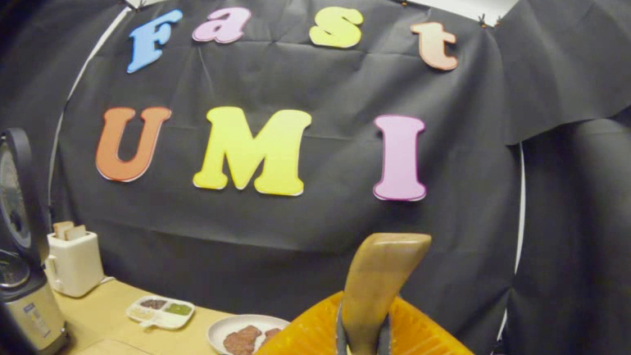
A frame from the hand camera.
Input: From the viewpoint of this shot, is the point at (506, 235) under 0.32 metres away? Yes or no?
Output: no
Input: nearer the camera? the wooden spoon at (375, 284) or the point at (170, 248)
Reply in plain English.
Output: The wooden spoon at (375, 284) sits closer.
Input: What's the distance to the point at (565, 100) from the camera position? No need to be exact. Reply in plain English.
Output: About 0.44 metres.
